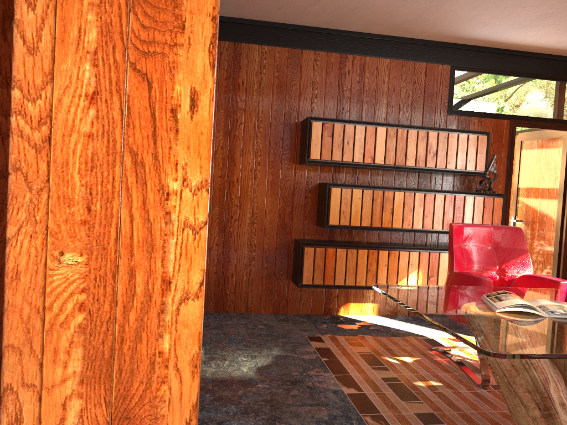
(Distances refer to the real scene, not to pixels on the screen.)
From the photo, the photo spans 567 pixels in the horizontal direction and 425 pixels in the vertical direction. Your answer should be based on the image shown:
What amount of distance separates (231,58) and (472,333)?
3257 millimetres

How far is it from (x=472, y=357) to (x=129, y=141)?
3.30m

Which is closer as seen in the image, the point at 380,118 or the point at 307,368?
the point at 307,368

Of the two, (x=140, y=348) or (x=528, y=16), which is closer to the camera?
(x=140, y=348)

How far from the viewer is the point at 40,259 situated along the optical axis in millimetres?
842

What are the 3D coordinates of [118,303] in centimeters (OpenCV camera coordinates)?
(-29, 16, 87)

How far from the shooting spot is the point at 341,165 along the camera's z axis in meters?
4.16

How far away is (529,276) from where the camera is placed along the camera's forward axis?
3.30 m

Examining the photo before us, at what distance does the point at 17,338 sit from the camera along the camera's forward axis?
2.77 feet

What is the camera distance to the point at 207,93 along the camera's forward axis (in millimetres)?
875

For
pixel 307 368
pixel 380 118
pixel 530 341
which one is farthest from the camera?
pixel 380 118

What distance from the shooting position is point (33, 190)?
835mm

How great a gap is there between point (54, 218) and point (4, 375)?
282 millimetres

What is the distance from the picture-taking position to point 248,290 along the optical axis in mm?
4390

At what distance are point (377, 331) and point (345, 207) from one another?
106 cm

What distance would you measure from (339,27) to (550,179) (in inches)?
107

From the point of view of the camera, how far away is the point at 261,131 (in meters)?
4.34

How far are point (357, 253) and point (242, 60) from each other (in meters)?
1.95

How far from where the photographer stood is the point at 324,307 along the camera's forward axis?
14.8ft

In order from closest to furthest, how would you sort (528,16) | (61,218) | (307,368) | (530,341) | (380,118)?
(61,218)
(530,341)
(307,368)
(528,16)
(380,118)

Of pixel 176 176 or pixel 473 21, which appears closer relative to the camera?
pixel 176 176

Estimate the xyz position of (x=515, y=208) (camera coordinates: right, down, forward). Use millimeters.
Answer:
(2594, -46, 5497)

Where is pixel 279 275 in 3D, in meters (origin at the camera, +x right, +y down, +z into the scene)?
(-0.04, 0.57, 4.43)
